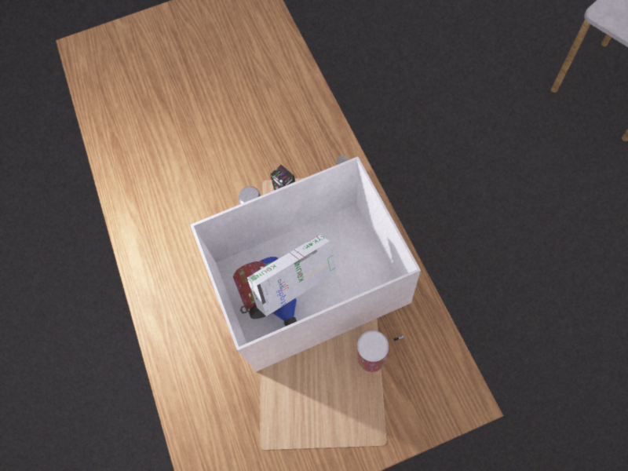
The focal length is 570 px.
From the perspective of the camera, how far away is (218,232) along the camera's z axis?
130.0 cm

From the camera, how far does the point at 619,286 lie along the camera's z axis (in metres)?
2.226

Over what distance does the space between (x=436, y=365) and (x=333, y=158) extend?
1.976 ft

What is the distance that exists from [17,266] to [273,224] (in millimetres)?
1596

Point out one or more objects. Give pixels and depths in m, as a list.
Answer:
- box [292, 275]: 1.200 m
- can [372, 351]: 1.188 m

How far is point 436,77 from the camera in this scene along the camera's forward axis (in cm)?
270.2

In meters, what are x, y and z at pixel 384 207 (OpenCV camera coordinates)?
(0.151, -0.060, 1.215)

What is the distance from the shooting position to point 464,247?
2336mm

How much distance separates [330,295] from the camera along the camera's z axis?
4.492 ft

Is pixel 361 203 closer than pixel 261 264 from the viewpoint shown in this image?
No

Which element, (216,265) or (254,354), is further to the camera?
(216,265)

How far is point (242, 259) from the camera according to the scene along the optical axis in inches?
56.06

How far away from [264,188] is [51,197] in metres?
1.503

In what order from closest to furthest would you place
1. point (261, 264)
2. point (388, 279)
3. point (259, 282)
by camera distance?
point (259, 282) → point (261, 264) → point (388, 279)

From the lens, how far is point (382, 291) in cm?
117.1

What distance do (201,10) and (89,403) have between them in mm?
1497

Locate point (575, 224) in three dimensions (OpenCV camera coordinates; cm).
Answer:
(108.3, -4.4, 234.4)

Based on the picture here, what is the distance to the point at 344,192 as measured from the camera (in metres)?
1.385
